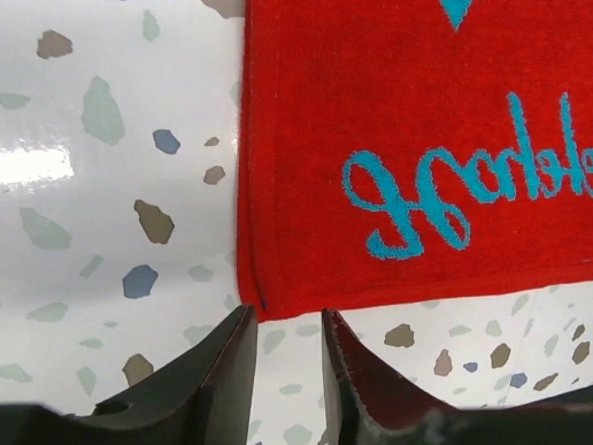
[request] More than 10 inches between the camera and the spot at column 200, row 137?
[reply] No.
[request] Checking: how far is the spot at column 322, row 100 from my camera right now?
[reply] Approx. 6 inches.
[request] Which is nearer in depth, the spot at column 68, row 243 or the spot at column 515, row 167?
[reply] The spot at column 68, row 243.
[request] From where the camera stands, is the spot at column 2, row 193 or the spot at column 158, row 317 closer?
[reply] The spot at column 2, row 193.
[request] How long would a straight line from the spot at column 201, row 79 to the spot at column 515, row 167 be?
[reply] Approx. 6 inches.
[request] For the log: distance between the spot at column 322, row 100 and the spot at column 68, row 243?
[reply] Approx. 4 inches.
